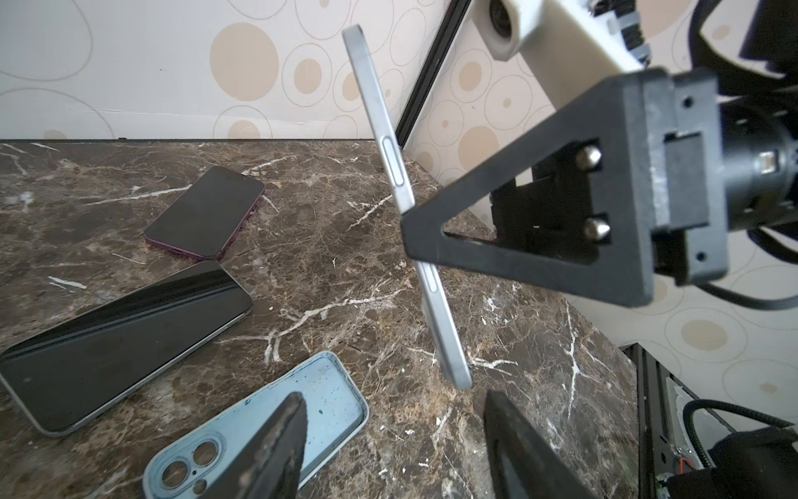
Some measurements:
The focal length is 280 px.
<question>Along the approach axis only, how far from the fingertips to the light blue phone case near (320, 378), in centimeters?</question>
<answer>12.5 cm along the approach axis.</answer>
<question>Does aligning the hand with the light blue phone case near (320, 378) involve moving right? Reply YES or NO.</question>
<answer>NO.</answer>
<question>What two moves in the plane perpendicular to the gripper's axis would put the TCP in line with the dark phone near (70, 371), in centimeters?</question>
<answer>To center the dark phone near (70, 371) on the tool axis, the gripper moves 22.2 cm left and 6.9 cm down.</answer>
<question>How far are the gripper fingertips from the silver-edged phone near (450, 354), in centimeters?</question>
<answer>I estimate 3.1 cm.</answer>
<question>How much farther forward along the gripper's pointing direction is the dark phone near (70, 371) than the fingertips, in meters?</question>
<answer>0.078 m ahead.</answer>
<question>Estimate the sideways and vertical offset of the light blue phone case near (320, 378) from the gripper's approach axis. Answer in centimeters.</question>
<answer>Move the gripper 6.9 cm left and 13.3 cm down.</answer>
